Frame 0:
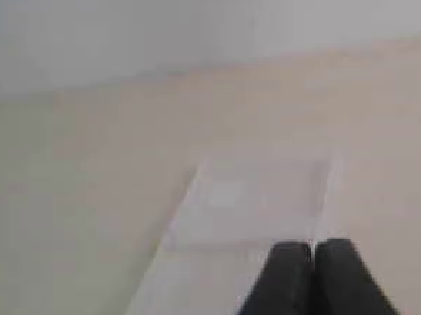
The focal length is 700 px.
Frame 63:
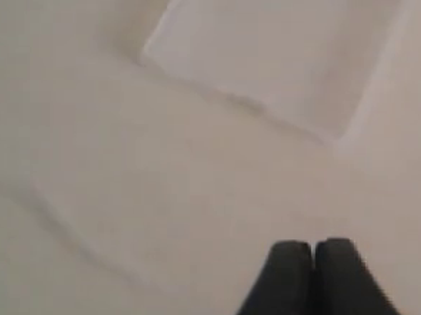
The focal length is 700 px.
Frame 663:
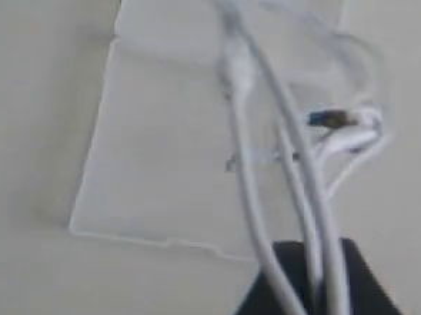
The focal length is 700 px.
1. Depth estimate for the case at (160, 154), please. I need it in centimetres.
34.9
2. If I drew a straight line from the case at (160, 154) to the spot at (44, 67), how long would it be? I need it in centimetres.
7.1
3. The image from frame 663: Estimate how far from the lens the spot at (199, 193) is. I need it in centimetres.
34.7
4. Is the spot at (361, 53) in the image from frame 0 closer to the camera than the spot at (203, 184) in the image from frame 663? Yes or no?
no
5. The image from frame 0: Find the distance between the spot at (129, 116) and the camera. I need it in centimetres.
69.0
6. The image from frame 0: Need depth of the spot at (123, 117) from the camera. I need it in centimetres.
69.1
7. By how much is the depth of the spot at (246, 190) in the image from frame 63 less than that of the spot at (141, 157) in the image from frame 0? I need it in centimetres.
26.9
